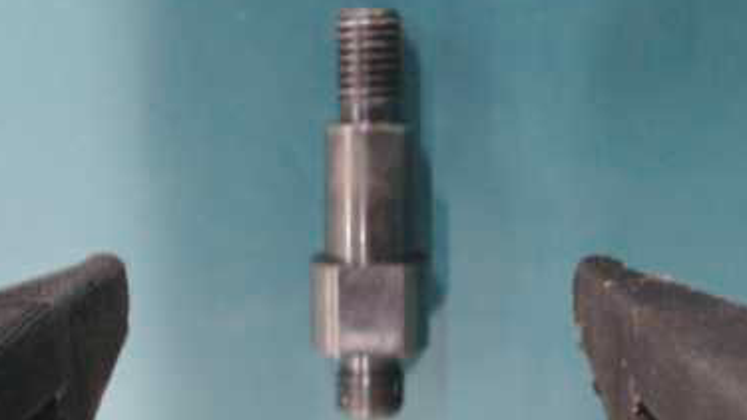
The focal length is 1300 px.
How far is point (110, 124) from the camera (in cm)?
21.6
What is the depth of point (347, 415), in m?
0.222
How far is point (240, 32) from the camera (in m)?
0.213
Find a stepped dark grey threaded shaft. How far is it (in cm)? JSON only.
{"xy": [367, 211], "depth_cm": 20.8}
